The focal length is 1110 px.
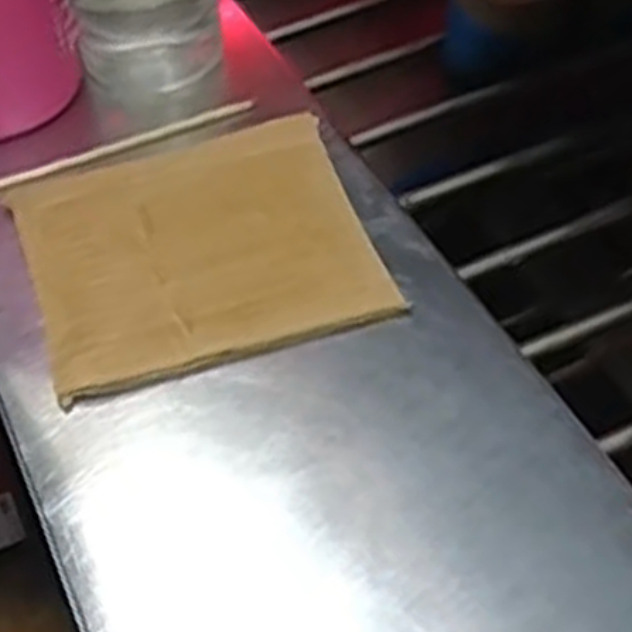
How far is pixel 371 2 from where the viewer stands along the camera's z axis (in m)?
0.83

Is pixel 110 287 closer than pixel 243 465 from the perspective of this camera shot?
No

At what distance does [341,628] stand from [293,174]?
0.26 m

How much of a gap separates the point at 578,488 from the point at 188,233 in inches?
9.18

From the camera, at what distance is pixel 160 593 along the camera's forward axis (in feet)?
1.54

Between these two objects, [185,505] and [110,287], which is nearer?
[185,505]

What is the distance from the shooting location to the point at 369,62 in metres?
0.76

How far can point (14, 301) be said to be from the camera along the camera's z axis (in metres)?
0.56

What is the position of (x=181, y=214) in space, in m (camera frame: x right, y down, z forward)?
(-0.073, -0.055, 0.596)

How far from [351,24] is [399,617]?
48.6cm

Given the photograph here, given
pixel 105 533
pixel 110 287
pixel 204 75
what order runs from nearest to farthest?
pixel 105 533 < pixel 110 287 < pixel 204 75

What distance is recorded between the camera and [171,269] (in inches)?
22.48

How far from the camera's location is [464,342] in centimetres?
54.7

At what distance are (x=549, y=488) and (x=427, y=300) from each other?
4.68 inches

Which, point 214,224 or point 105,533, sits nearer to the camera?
point 105,533

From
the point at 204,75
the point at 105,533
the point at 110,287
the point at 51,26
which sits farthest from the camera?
the point at 204,75

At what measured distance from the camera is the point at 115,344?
0.54 metres

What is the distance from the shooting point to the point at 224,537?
1.579ft

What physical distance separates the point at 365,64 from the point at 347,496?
36.5 cm

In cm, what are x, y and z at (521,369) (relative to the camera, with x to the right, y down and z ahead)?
(9.6, 2.5, 53.6)

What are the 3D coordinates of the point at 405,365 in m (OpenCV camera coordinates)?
(0.042, 0.023, 0.541)

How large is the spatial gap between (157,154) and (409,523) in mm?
271

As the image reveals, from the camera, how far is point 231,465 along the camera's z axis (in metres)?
0.50
